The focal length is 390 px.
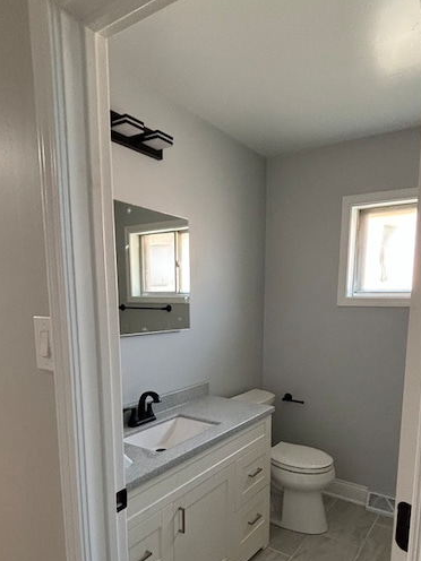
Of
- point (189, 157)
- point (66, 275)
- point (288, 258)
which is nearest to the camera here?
point (66, 275)

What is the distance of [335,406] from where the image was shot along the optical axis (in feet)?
8.51

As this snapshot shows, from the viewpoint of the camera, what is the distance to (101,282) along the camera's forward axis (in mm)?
917

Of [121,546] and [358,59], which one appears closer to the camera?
[121,546]

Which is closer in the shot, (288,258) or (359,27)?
(359,27)

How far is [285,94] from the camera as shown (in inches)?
84.7

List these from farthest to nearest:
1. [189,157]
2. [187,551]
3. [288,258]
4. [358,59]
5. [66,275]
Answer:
[288,258], [189,157], [358,59], [187,551], [66,275]

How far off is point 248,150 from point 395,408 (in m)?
1.98

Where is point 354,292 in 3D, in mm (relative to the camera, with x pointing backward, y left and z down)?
(-2647, -997, 107)

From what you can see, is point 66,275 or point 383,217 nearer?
point 66,275

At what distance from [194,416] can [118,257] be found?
2.93 ft

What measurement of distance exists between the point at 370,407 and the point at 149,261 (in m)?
1.73

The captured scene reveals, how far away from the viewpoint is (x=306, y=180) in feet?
9.31

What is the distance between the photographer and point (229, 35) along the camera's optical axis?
1740 mm

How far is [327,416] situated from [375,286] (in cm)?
97

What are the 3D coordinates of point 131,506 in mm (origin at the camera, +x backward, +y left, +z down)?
(-1201, 269, 772)

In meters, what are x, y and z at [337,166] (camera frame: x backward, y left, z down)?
(-2.71, -0.85, -0.70)

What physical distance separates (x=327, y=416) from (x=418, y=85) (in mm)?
1982

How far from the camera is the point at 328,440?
2.60 meters

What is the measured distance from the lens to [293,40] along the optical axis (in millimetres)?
1748

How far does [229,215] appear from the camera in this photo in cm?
265

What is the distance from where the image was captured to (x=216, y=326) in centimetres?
252

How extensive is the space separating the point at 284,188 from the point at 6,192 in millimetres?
2196
